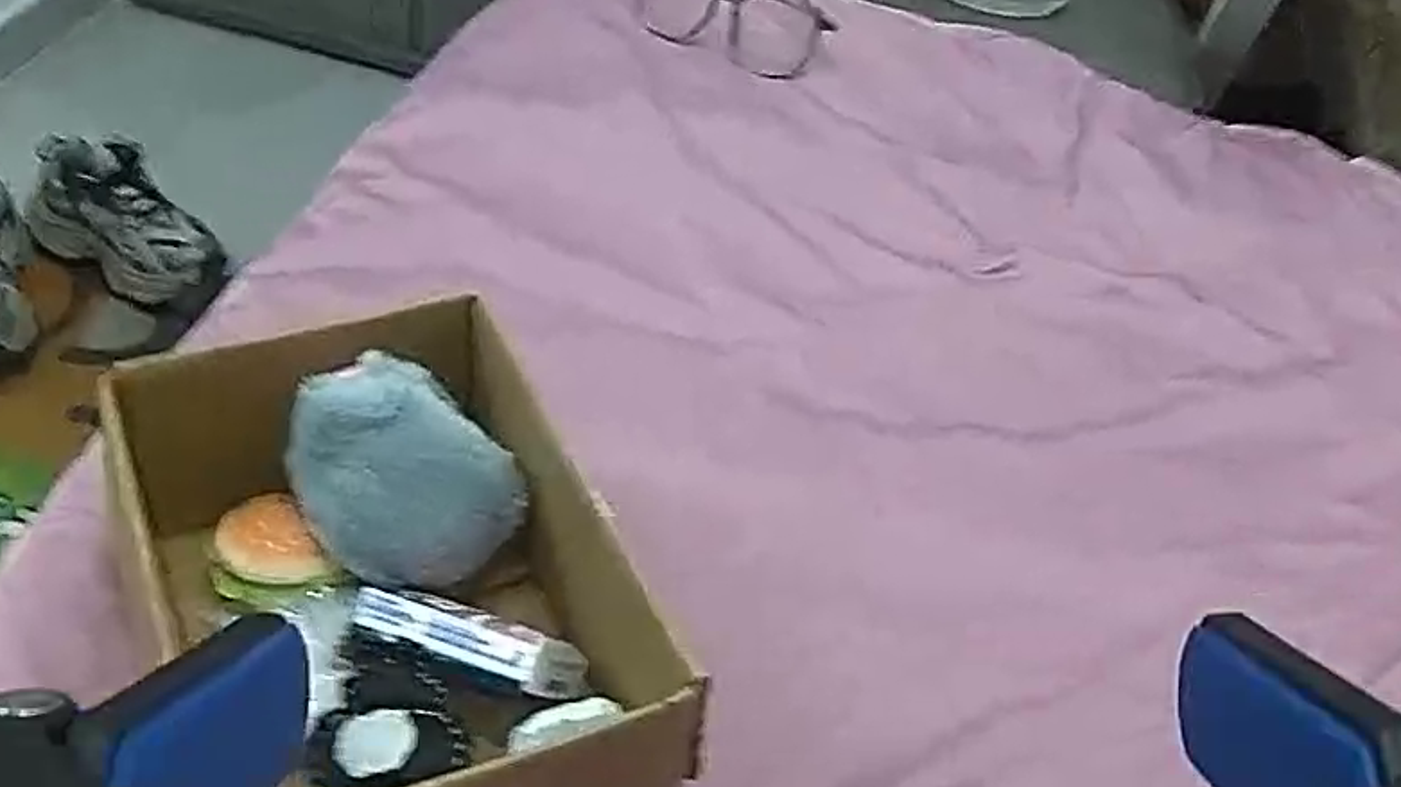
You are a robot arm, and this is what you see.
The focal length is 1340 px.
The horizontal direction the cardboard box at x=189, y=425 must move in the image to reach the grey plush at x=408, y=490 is right.
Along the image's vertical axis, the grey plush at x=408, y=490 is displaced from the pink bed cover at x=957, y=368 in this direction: down.
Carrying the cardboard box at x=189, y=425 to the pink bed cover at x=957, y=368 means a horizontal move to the right in the frame.
